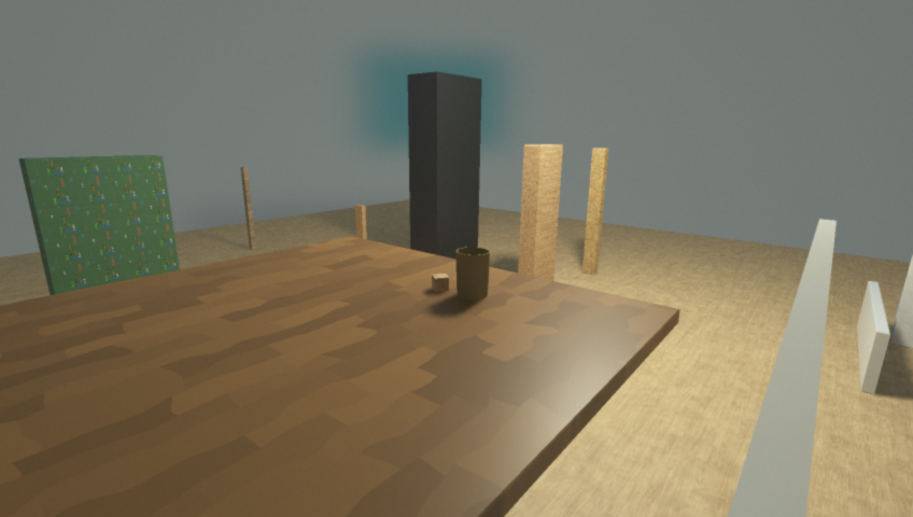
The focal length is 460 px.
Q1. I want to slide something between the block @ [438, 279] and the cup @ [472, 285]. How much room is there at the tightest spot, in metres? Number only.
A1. 0.021

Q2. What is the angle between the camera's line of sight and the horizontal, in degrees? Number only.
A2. 15

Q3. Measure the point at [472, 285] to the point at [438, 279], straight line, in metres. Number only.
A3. 0.082

